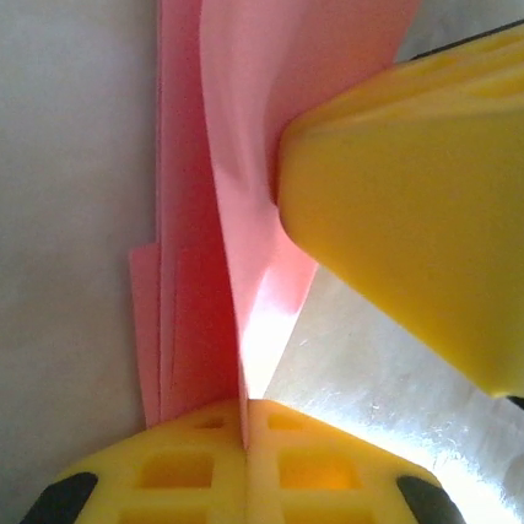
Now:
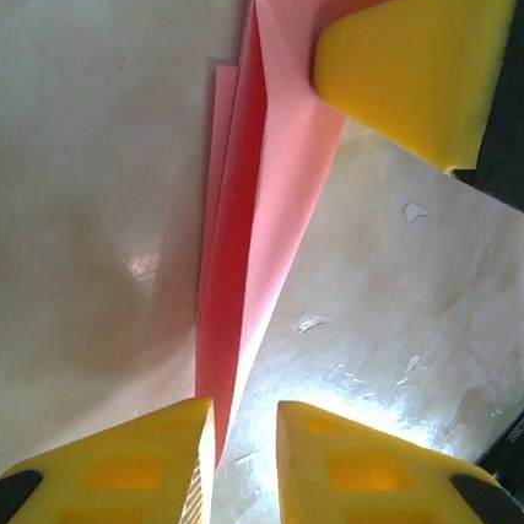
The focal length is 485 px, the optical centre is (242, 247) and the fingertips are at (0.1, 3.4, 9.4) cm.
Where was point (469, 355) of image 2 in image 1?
[507, 424]
